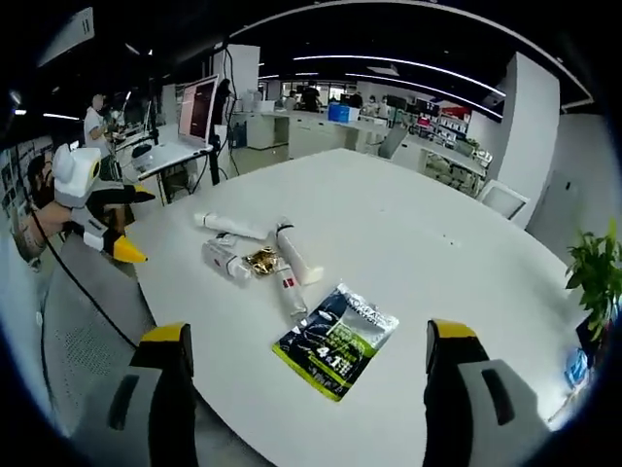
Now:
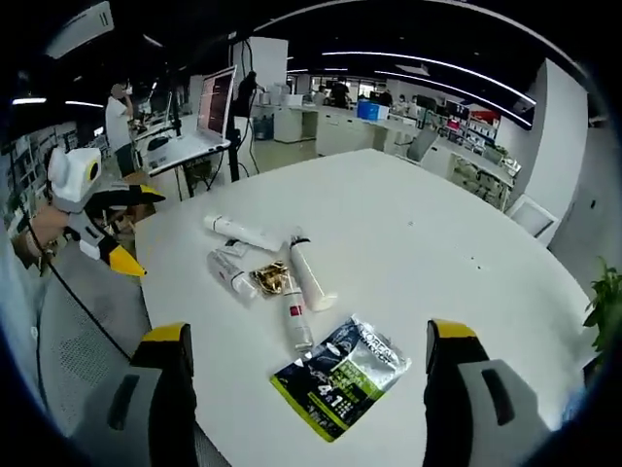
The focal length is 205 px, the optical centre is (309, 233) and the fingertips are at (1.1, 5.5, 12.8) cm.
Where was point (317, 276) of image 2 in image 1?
[303, 255]
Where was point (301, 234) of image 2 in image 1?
[285, 222]
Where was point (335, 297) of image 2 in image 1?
[322, 270]
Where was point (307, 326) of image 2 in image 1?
[300, 295]
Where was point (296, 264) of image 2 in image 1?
[283, 247]
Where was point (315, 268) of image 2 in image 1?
[300, 248]
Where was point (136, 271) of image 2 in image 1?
[138, 258]
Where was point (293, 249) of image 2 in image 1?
[278, 235]
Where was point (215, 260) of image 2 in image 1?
[209, 249]
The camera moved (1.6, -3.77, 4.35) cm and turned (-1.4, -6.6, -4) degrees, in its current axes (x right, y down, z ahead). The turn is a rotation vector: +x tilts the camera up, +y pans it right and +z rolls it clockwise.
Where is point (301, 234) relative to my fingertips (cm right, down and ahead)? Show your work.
Match in image 1: (285, 222)
Lens distortion: small
Corrected for the turn = (285, 222) rotated by (1.4, 6.6, 4) degrees = (310, 216)
Parallax in y = 216 - 234 = -18 px
Pixels from centre = 216 - 233 = -17 px
Depth = (focal length * move down - pixels from centre * move ahead) / parallax = (205 * (-3.77) - (-17) * 4.35) / (-18) = (-772.85 - (-73.95)) / (-18) = -698.9 / (-18) = 38.8 cm
Right of the camera ~ -1.4 cm
Down from the camera ~ 0.3 cm
From the fingertips = (right, down, depth) - fingertips = (-1.4, 0.3, 38.8) - (1.1, 5.5, 12.8) = (-2.5, -5.2, 26.0) cm
Would closing now pinch that exact spot? no
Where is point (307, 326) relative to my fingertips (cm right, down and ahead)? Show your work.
Match in image 1: (300, 295)
Lens distortion: too large to triangulate
Estimated depth ~ 24.5 cm
Right of the camera ~ -0.2 cm
Down from the camera ~ 12.0 cm
From the fingertips = (right, down, depth) - fingertips = (-0.2, 12.0, 24.5) - (1.1, 5.5, 12.8) = (-1.3, 6.5, 11.7) cm
Would closing now pinch that exact spot? no
